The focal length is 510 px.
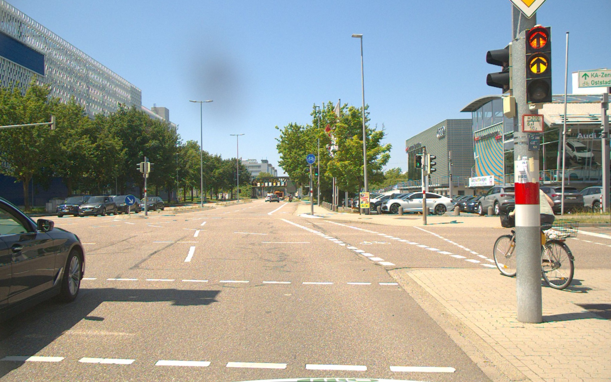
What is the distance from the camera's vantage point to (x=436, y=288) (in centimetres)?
802

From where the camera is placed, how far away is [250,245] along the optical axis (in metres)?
13.9

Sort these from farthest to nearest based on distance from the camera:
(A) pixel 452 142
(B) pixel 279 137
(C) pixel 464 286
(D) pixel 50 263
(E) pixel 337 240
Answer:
(A) pixel 452 142 > (B) pixel 279 137 > (E) pixel 337 240 > (C) pixel 464 286 > (D) pixel 50 263

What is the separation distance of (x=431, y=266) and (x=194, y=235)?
9.33 metres

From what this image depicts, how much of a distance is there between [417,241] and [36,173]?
51609 mm

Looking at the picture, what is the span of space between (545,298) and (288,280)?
12.8 ft

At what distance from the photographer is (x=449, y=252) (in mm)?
12490

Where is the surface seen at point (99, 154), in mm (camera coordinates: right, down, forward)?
(-28037, -4246, 68369)

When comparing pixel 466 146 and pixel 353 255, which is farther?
pixel 466 146

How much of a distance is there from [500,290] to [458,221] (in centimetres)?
1646

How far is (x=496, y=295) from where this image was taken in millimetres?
7344

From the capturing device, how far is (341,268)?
9.94 metres

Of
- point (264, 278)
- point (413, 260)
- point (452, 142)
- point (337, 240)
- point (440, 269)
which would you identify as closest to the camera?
point (264, 278)

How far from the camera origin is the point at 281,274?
9.11 metres

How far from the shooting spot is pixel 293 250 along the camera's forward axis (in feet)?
42.0

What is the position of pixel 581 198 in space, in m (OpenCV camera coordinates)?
(14.34, 0.54, 27.22)

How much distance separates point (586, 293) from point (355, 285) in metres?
3.38

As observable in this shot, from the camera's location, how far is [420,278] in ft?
29.0

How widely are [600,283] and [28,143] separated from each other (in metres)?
59.6

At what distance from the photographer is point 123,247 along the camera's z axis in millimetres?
13527

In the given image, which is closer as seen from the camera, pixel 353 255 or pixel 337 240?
pixel 353 255

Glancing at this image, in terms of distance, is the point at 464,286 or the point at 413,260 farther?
the point at 413,260

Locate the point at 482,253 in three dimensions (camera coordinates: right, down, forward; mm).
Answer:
(4140, 1499, 12387)
